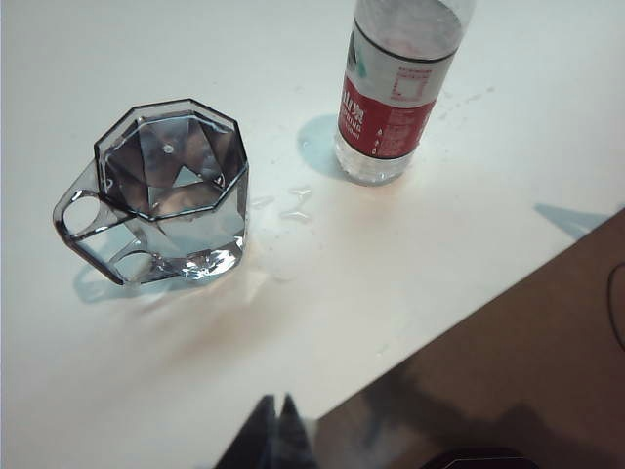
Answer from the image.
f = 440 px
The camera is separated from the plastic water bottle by 0.257 meters.
